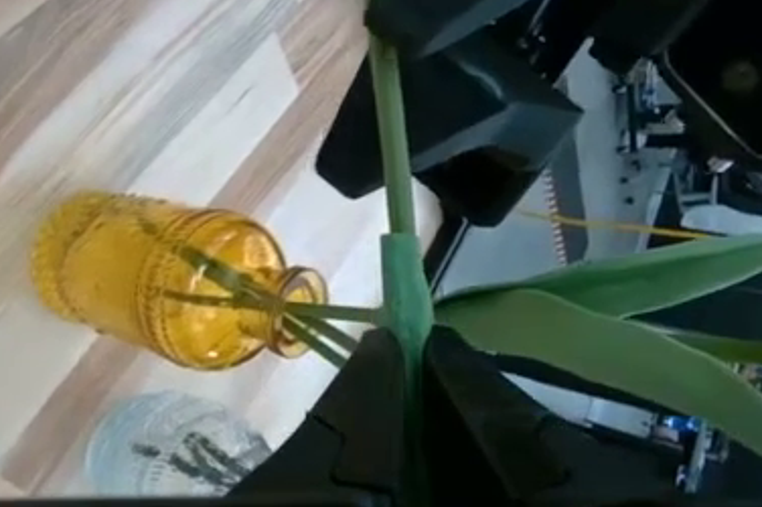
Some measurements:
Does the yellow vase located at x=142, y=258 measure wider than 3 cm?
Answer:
yes
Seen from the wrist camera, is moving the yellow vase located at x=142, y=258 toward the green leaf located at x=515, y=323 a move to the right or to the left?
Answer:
right
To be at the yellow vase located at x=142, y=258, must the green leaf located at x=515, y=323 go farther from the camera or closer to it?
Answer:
farther
